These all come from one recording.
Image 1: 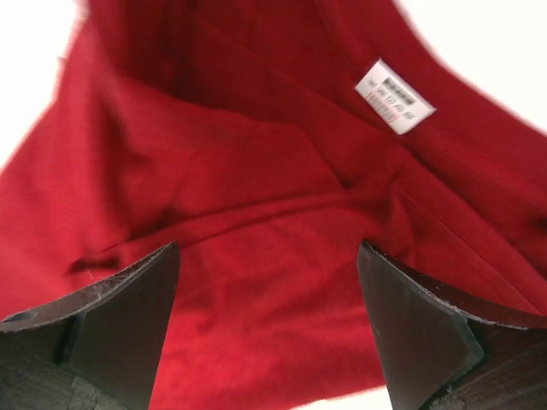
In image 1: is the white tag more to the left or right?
right
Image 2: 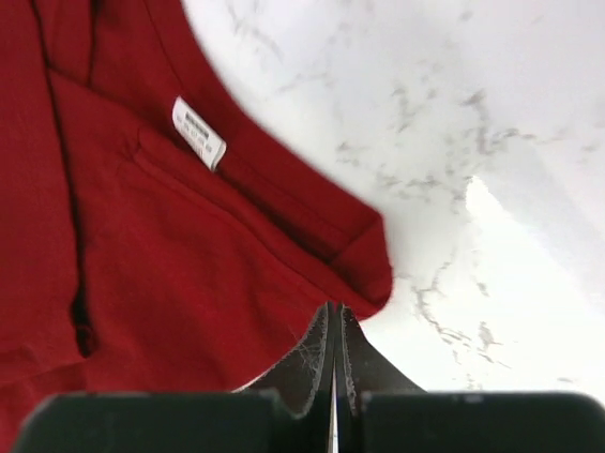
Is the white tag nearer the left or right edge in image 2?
left
